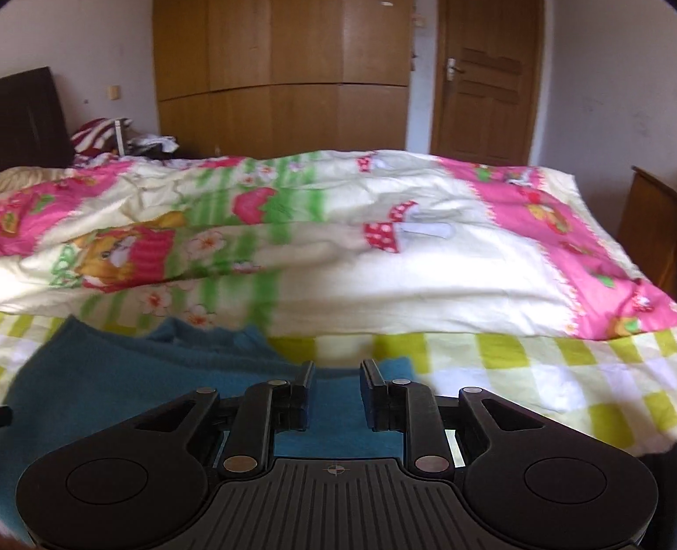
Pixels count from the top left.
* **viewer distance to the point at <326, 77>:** 168.6 cm
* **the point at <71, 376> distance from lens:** 23.6 cm
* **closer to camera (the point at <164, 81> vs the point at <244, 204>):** The point at <244, 204>
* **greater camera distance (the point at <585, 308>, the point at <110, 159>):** The point at <110, 159>
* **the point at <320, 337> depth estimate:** 32.4 cm
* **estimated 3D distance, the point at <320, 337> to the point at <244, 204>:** 36.0 cm
